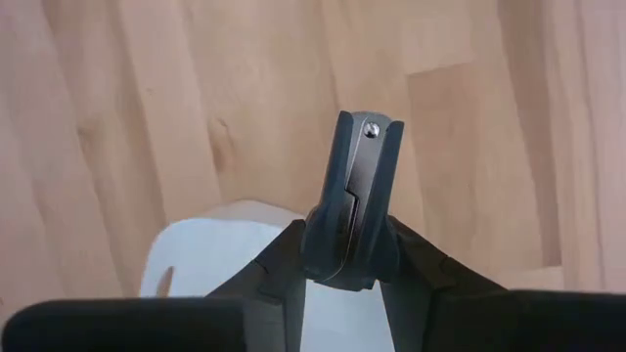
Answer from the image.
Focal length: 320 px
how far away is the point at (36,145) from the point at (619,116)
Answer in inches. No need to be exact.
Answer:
16 inches
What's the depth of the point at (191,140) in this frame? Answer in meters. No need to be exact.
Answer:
0.23 meters
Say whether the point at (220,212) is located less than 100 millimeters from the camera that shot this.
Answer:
No
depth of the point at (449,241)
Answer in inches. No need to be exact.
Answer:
9 inches
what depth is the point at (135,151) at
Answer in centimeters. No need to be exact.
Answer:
23 centimeters
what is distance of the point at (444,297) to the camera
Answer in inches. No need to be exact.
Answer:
2 inches
